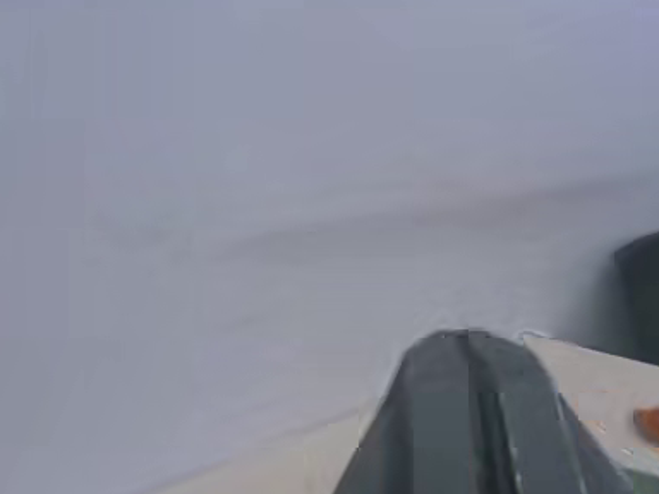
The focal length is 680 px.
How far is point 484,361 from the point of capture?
75 millimetres

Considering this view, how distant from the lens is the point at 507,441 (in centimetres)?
6.4

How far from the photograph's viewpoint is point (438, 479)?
0.201ft

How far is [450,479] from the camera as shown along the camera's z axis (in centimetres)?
6.1

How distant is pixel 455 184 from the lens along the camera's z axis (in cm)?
87.6

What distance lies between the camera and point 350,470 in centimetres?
7.3

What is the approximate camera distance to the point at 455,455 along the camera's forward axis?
0.06 metres
